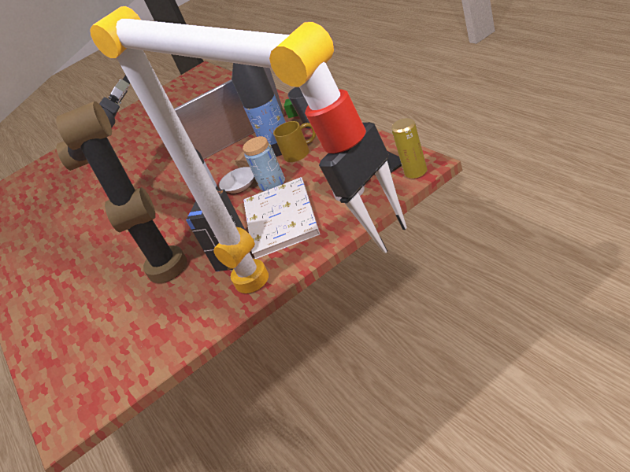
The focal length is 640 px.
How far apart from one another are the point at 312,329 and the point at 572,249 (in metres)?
0.883

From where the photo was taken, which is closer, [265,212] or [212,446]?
[265,212]

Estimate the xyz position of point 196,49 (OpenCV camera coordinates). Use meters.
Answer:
(-0.168, -0.264, 0.901)

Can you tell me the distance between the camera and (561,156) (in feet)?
7.900

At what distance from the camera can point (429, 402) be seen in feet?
5.833

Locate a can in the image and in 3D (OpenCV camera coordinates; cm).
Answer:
[409,148], at (20.7, -19.3, 139.9)

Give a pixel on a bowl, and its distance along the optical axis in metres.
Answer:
(237, 180), 1.698 metres

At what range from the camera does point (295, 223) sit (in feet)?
4.731

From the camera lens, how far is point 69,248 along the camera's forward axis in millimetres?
1724

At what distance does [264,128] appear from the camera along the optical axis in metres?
1.683

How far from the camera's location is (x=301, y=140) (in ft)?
5.454

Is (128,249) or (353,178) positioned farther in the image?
(128,249)

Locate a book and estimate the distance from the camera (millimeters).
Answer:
(279,218), 1477 millimeters

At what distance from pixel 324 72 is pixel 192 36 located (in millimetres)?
214

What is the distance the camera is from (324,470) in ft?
5.654

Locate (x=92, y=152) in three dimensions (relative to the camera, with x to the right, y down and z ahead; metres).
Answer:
(-0.454, -0.171, 1.300)

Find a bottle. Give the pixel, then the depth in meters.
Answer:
(258, 101), 1.636 meters

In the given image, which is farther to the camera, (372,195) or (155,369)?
(372,195)

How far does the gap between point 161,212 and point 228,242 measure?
51.0cm

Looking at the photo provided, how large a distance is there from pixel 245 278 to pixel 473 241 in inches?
44.61

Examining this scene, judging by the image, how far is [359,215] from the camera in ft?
2.986
